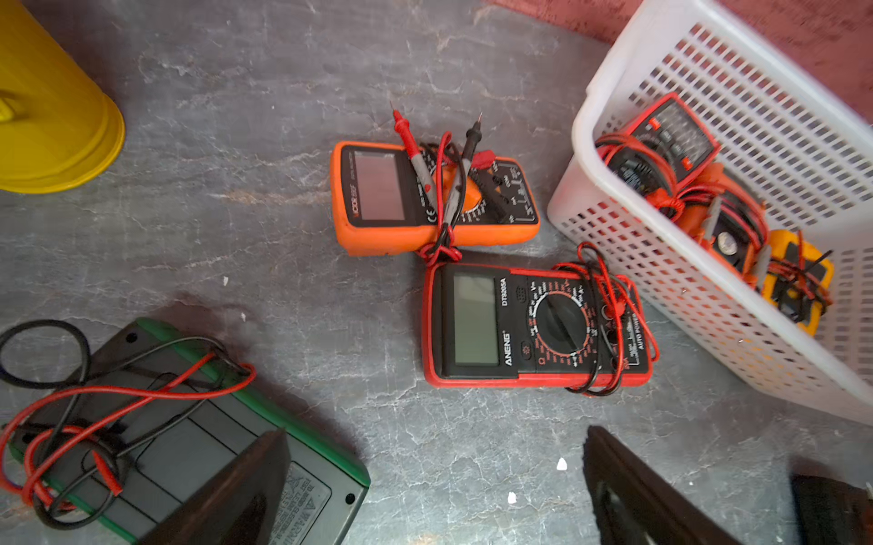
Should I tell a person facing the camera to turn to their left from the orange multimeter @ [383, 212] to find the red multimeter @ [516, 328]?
yes
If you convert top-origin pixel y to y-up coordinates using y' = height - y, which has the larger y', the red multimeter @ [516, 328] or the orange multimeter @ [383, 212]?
the orange multimeter
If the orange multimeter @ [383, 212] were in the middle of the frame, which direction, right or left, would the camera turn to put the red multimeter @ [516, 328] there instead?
right
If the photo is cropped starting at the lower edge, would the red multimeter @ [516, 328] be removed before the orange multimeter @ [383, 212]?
yes
